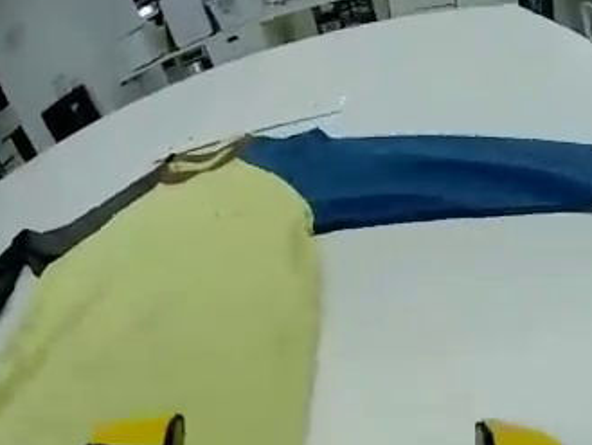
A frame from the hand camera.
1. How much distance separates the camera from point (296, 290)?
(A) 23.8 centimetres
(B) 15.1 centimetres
A
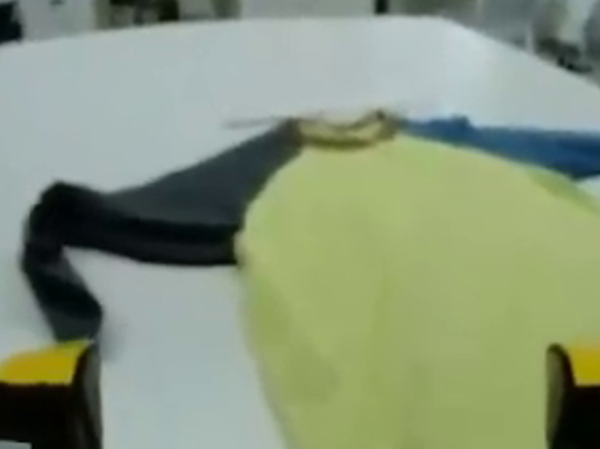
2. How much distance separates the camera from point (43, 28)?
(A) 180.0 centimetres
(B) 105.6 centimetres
A
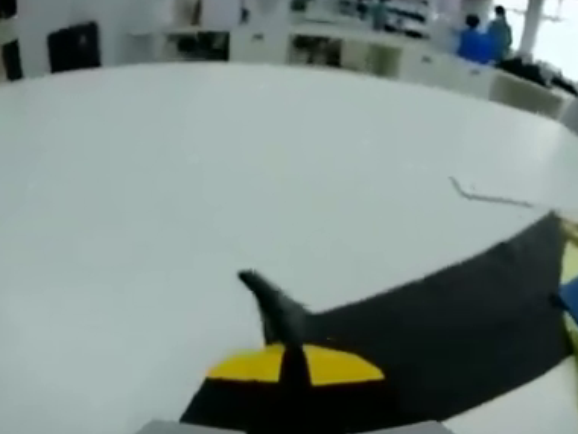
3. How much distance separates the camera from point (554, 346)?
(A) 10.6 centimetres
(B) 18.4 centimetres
B
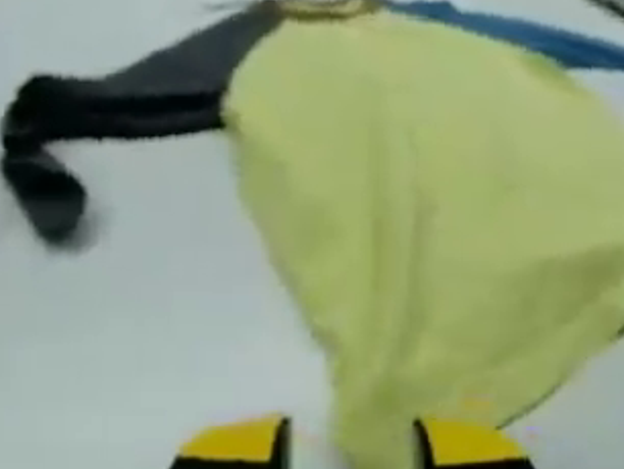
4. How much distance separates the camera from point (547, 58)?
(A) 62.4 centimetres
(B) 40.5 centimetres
B
